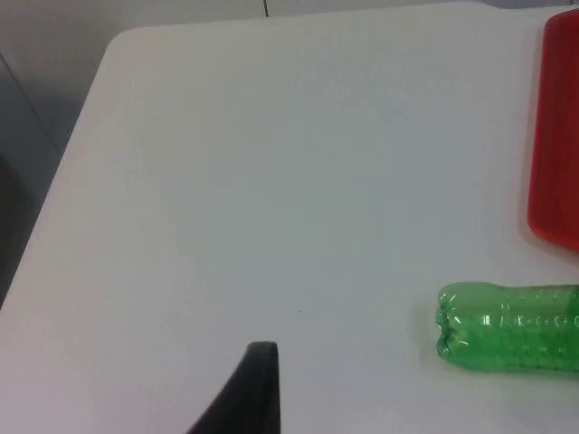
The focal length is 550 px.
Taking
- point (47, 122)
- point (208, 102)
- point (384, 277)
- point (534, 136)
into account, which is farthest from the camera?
point (47, 122)

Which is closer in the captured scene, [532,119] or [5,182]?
[532,119]

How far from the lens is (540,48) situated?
0.64 meters

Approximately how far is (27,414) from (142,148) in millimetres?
289

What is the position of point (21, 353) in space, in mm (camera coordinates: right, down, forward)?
(-218, 102, 450)

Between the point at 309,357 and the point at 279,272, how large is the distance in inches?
3.30

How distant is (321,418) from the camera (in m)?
0.39

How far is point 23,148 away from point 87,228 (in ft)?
1.63

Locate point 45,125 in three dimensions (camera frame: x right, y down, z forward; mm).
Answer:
(-396, -163, 896)

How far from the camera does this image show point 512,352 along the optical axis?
386 millimetres

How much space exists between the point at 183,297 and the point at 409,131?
283 mm

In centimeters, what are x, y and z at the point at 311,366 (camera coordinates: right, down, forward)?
(1.4, 10.5, 41.8)

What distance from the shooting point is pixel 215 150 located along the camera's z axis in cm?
58.3

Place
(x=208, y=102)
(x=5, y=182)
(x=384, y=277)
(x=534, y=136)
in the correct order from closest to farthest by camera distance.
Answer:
1. (x=384, y=277)
2. (x=534, y=136)
3. (x=208, y=102)
4. (x=5, y=182)

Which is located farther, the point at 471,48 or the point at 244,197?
the point at 471,48

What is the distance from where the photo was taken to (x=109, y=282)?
1.599 ft

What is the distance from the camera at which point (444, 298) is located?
40.8cm

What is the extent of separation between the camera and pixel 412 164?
54.2 cm

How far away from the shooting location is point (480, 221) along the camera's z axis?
19.30 inches

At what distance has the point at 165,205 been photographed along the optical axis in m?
0.54

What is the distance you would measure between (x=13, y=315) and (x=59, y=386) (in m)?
0.09

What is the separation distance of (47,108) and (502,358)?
76.6cm

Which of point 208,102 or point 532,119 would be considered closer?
point 532,119
